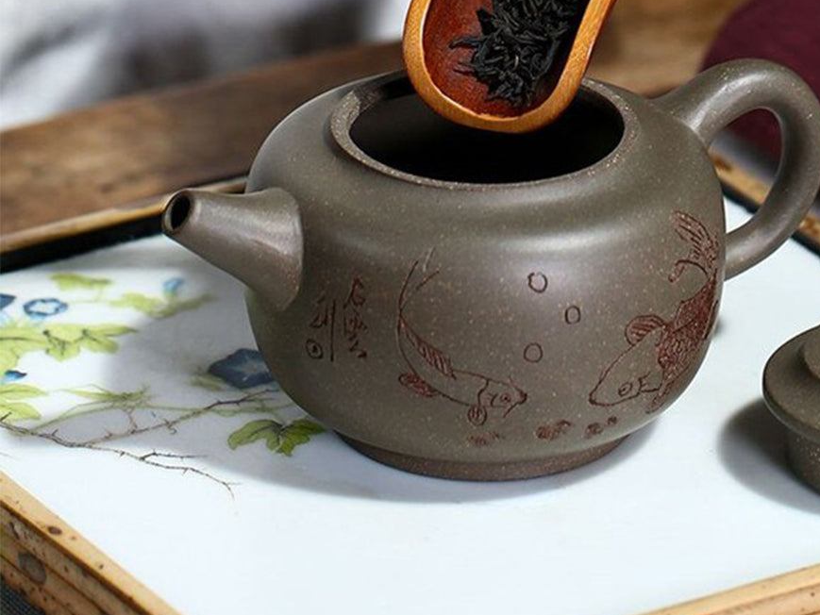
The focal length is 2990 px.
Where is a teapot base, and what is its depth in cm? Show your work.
Location: (482, 468)
Edges: (340, 437), (611, 450)
Size in pixels = √((611 - 340)² + (450 - 437)²) = 271 px
Physical size ≈ 5.7 cm
Depth = focal length × physical size / size in pixels = 2990 × 5.7 / 271 = 62.9 cm
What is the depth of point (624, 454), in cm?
63.7
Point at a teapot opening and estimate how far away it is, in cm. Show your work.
Location: (476, 148)
Edges: (349, 132), (616, 145)
Size in pixels = √((616 - 349)² + (145 - 132)²) = 267 px
Physical size ≈ 6.0 cm
Depth = focal length × physical size / size in pixels = 2990 × 6.0 / 267 = 67.2 cm
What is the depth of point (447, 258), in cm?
59.4
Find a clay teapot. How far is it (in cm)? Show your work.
Location: (498, 264)
Edges: (249, 305), (811, 201)
Size in pixels = √((811 - 249)² + (305 - 201)²) = 572 px
Physical size ≈ 11.6 cm
Depth = focal length × physical size / size in pixels = 2990 × 11.6 / 572 = 60.6 cm
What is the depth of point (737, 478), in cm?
62.7
